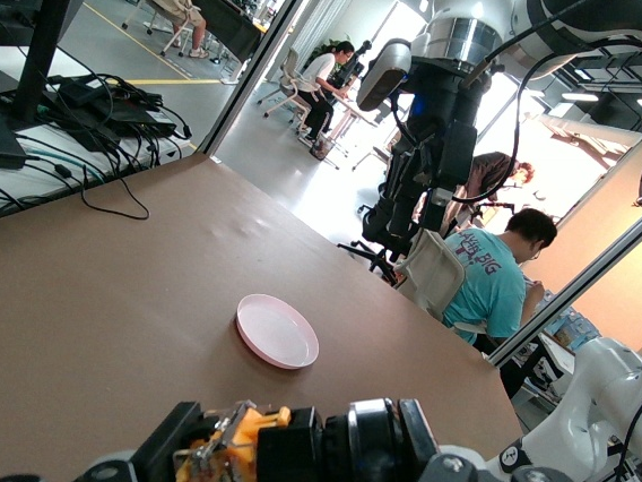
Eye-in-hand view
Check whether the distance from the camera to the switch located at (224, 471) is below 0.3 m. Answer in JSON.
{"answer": true}
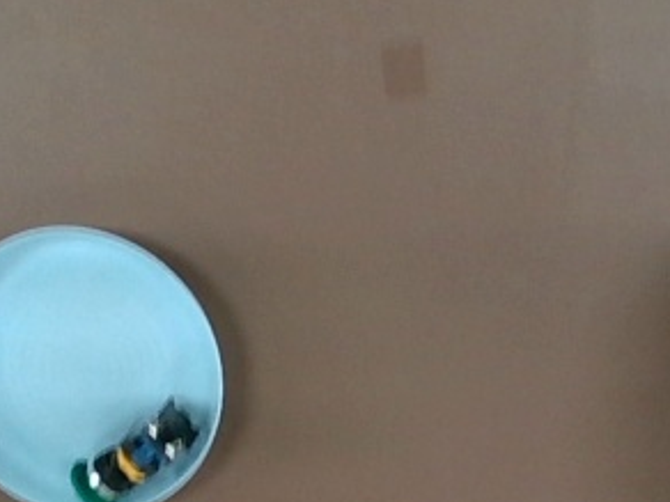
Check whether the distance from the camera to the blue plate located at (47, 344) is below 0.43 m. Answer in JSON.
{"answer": false}
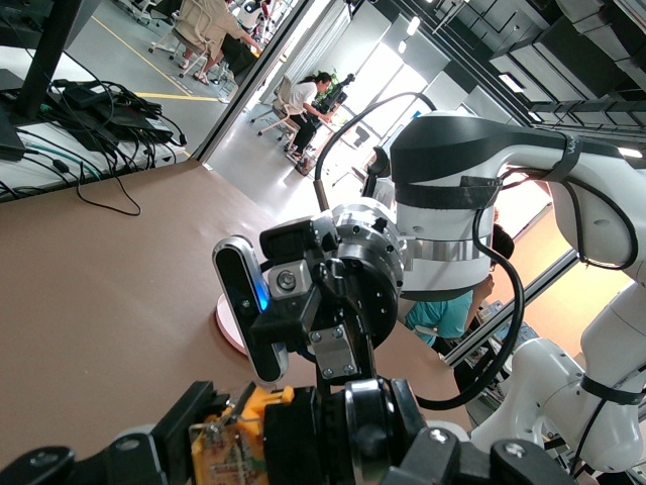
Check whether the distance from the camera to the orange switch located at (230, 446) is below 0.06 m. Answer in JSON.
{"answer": false}
